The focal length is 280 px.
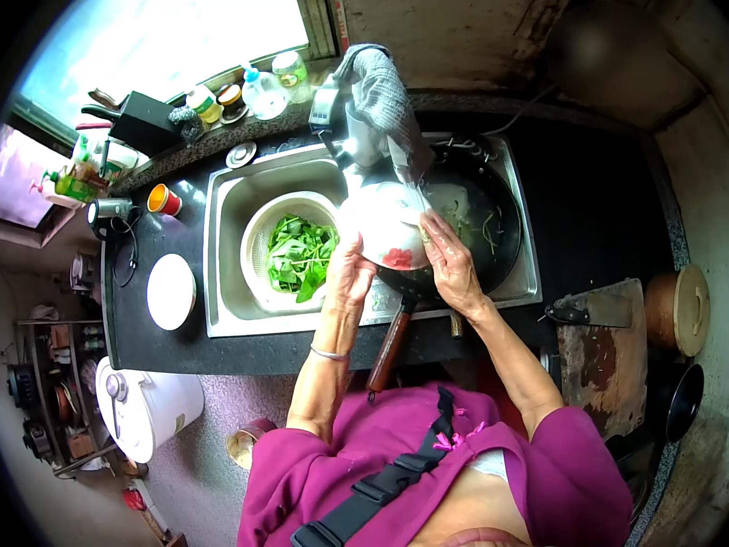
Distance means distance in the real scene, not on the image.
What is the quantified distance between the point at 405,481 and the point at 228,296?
0.599 metres

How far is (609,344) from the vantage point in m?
0.442

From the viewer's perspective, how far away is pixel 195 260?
60.2 cm

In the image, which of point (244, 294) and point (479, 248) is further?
point (244, 294)

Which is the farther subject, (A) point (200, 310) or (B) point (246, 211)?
(B) point (246, 211)

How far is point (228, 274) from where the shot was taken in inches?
25.85

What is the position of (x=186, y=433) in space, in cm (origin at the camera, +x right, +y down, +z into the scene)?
(-122.7, 101.0, 134.4)

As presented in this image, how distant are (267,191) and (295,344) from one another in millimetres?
398

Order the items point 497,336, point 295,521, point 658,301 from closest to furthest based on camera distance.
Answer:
point 295,521, point 497,336, point 658,301

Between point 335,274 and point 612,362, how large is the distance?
0.648m

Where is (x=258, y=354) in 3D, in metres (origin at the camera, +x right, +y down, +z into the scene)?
(-0.234, 0.172, 0.560)

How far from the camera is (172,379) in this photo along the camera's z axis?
120.5 cm

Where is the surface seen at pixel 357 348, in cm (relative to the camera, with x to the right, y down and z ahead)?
(-1.6, 15.0, 54.5)

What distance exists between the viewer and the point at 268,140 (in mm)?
626

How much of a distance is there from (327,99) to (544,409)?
0.705 meters

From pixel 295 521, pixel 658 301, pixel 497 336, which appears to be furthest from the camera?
pixel 658 301

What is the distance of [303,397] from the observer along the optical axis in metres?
0.360

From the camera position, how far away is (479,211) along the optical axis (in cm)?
60.3

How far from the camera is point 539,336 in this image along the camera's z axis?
509 millimetres

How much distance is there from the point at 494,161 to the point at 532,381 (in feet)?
1.602

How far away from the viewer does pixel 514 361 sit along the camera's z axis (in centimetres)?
33.0

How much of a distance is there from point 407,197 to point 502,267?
0.278m
